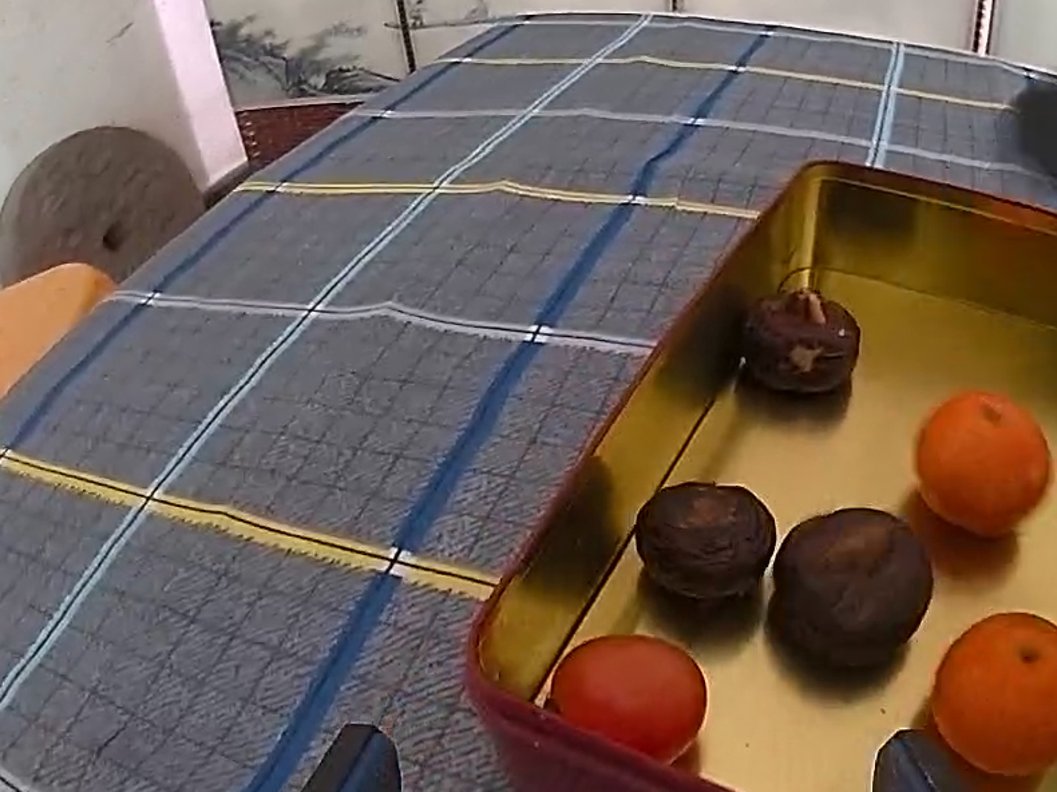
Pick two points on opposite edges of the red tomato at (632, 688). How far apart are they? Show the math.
True size ≈ 3.1 cm
Edges: (565, 658), (702, 720)
Size in pixels = √((702 − 565)² + (720 − 658)²) = 150 px
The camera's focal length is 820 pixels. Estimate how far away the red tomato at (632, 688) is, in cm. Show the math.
Depth = focal length × true size / size in pixels = 820 × 3.1 / 150 = 16.9 cm
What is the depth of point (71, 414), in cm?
28.6
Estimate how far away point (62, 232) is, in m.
1.17
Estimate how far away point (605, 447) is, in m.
0.19
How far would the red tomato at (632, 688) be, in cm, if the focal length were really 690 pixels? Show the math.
Depth = focal length × true size / size in pixels = 690 × 3.1 / 150 = 14.3 cm
